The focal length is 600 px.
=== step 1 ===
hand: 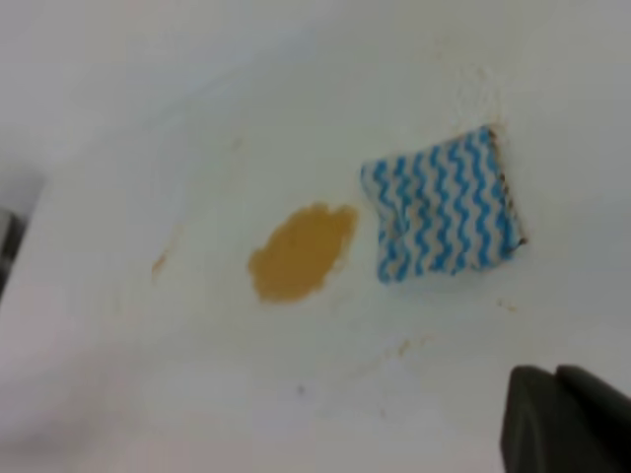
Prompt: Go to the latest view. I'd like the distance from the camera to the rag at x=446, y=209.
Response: 15.0 in

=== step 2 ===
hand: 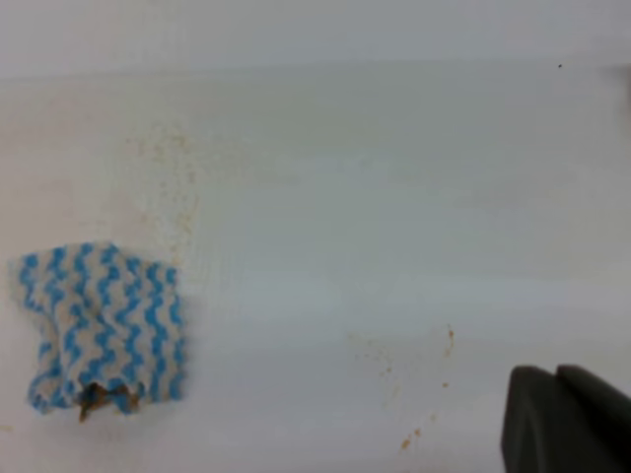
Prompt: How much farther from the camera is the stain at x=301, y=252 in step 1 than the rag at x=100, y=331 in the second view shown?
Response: 6.5 in

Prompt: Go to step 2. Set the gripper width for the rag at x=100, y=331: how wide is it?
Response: 2.7 in

